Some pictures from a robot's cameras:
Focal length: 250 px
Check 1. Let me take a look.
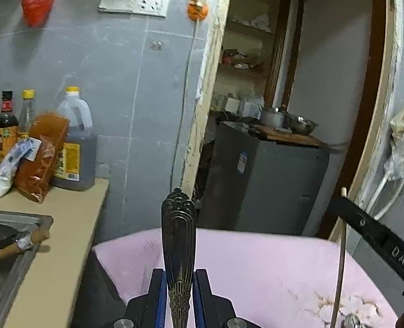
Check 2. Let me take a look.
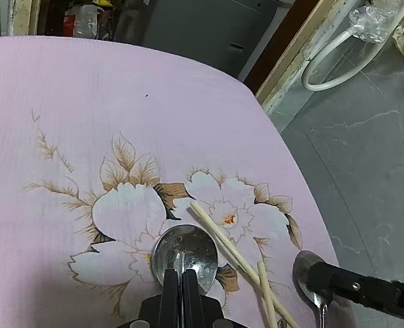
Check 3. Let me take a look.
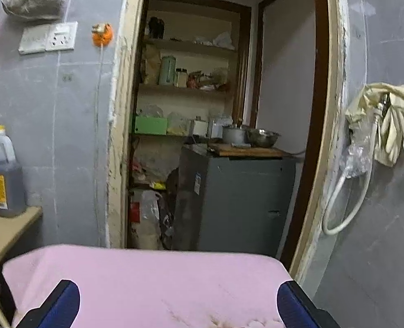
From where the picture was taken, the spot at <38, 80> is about 57.8 centimetres away.
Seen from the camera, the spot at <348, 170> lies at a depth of 69.9 centimetres.
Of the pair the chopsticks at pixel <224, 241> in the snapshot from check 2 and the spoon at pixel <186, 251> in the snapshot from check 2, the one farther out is the chopsticks.
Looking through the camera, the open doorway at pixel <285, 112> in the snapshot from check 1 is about 147.0 centimetres away.
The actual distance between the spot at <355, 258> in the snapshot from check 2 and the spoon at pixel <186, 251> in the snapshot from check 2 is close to 65.7 centimetres.
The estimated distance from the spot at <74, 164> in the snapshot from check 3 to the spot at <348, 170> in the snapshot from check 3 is 81.8 centimetres.
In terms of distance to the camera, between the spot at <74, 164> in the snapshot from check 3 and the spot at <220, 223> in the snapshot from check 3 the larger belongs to the spot at <220, 223> in the snapshot from check 3.
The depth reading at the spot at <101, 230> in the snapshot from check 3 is 70.2 centimetres.
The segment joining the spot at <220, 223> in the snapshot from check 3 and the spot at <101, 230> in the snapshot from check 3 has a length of 63.0 centimetres.
